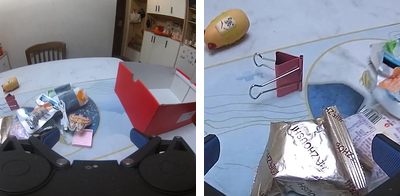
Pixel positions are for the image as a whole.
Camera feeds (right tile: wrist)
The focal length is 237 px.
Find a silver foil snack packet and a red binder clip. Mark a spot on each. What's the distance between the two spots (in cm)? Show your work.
Silver foil snack packet: at (311, 160), depth ≈ 18.4 cm
Red binder clip: at (286, 73), depth ≈ 26.4 cm
Gap across the image ≈ 7.6 cm
Depth gap = 26.4 - 18.4 = 8.0 cm
Total distance = √(gap across the image² + depth gap²) = √(7.6² + 8.0²) = 11.0 cm
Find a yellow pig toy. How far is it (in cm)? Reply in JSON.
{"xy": [227, 28], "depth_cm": 32.4}
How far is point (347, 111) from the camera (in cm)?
27.1
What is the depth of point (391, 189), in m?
0.067
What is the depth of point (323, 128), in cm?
20.2
